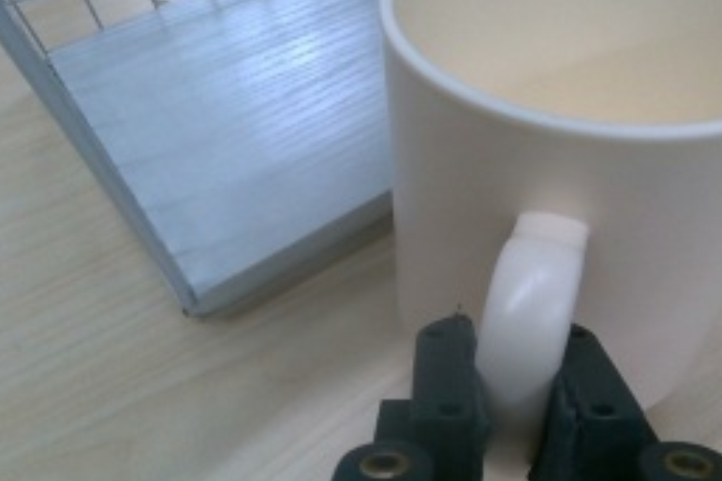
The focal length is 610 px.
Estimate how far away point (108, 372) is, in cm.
19.5
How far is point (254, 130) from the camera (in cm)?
23.1
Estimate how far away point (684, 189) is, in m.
0.088
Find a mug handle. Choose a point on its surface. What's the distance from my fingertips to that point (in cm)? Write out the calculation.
Where the fingertips would meet: at (493, 369), depth: about 11.4 cm
Mug handle: at (537, 268), depth: about 8.6 cm
Ahead = object depth - fingertip depth = 8.6 - 11.4 = -2.8 cm
Right of the fingertips: about 0.4 cm
Down from the fingertips: about -1.6 cm
Straight-line distance = sqrt(ahead^2 + right^2 + down^2) = sqrt((-2.8)^2 + 0.4^2 + (-1.6)^2) = 3.2 cm
